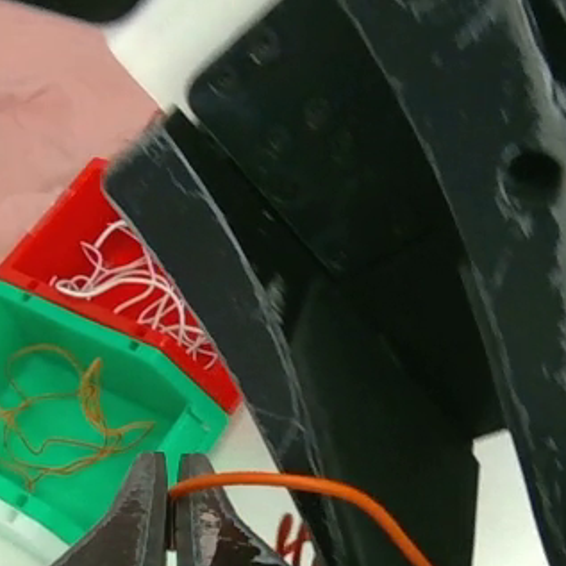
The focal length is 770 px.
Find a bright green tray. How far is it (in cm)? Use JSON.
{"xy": [11, 322], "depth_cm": 53.2}
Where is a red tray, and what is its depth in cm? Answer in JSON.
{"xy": [47, 256], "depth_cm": 54.3}
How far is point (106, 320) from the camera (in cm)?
47.8
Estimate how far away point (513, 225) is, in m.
0.107
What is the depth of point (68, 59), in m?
0.729
